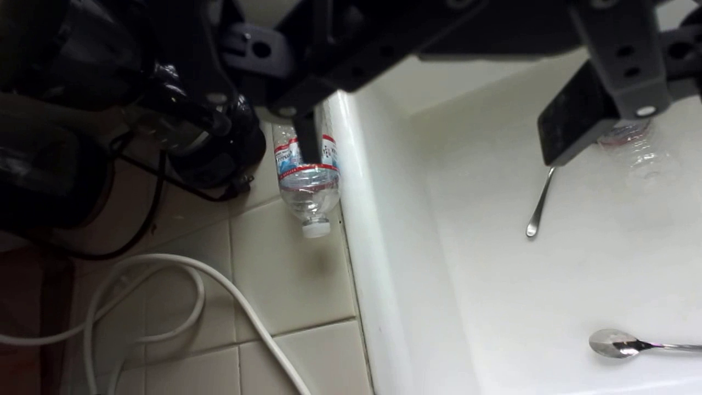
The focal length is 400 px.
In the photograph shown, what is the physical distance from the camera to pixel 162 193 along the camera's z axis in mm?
527

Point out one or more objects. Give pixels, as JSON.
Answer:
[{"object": "sink", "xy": [370, 230]}, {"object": "worktop", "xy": [296, 274]}]
